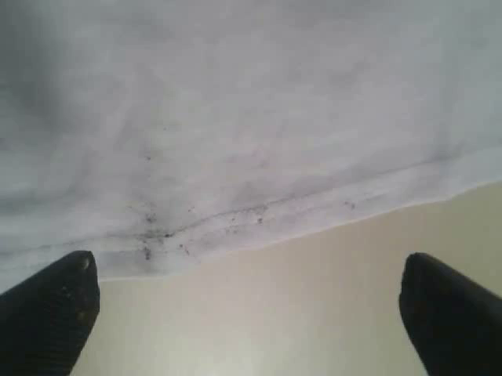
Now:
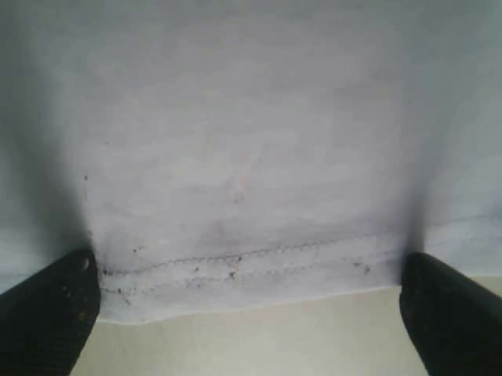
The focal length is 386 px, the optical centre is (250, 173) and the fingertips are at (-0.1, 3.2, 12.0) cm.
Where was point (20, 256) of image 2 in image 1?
[93, 224]
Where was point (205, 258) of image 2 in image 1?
[240, 210]
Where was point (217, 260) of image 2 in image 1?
[248, 211]
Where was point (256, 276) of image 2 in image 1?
[277, 219]
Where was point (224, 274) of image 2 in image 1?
[254, 220]
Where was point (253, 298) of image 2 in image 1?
[275, 236]
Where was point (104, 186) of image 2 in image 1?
[164, 164]
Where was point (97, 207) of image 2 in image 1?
[159, 180]
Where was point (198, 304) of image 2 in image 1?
[234, 245]
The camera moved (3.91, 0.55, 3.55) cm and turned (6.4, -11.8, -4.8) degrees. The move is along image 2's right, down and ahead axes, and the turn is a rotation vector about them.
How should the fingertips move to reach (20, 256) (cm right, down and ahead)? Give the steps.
Match in image 1: (93, 224)
Lens distortion: small
Without the rotation = (93, 224) rotated by (-6.4, 11.8, 4.8) degrees = (172, 255)
Disparity in x = 172 - 20 = 152 px
Pixels from centre = 172 - 250 = -78 px
Depth = (focal length * move right - pixels from centre * move ahead) / disparity = (386 * 3.91 - (-78) * 3.55) / 152 = (1509.26 - (-276.9)) / 152 = 1786.16 / 152 = 11.8 cm
Right of the camera = (x - centre x) * depth / focal length = (20 - 250) * 11.8 / 386 = -7.0 cm
Down from the camera = (y - centre y) * depth / focal length = (256 - 173) * 11.8 / 386 = 2.5 cm
Offset = (right, down, depth) - fingertips = (-7.0, 2.5, 11.8) - (-0.1, 3.2, 12.0) = (-6.9, -0.7, -0.2) cm
Between the fingers? no
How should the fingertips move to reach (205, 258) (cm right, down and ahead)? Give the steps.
Match in image 1: (240, 210)
Lens distortion: small
Without the rotation = (240, 210) rotated by (-6.4, 11.8, 4.8) degrees = (316, 258)
Disparity in x = 316 - 205 = 111 px
Pixels from centre = 316 - 250 = 66 px
Depth = (focal length * move right - pixels from centre * move ahead) / disparity = (386 * 3.91 - 66 * 3.55) / 111 = (1509.26 - 234.3) / 111 = 1274.96 / 111 = 11.5 cm
Right of the camera = (x - centre x) * depth / focal length = (205 - 250) * 11.5 / 386 = -1.3 cm
Down from the camera = (y - centre y) * depth / focal length = (258 - 173) * 11.5 / 386 = 2.5 cm
Offset = (right, down, depth) - fingertips = (-1.3, 2.5, 11.5) - (-0.1, 3.2, 12.0) = (-1.2, -0.7, -0.5) cm
Between the fingers? yes
